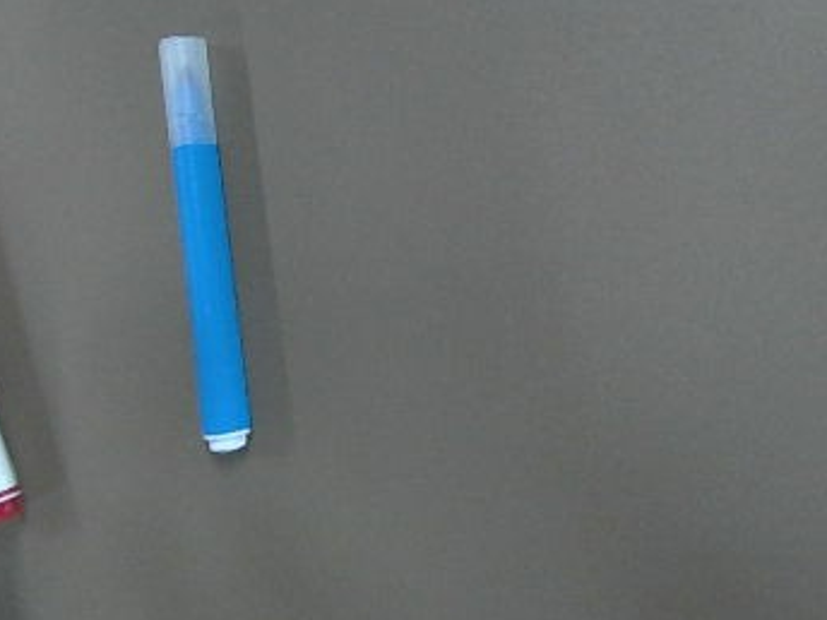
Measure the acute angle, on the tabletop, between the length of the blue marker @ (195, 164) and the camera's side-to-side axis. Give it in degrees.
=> 82
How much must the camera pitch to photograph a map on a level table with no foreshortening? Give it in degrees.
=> 12
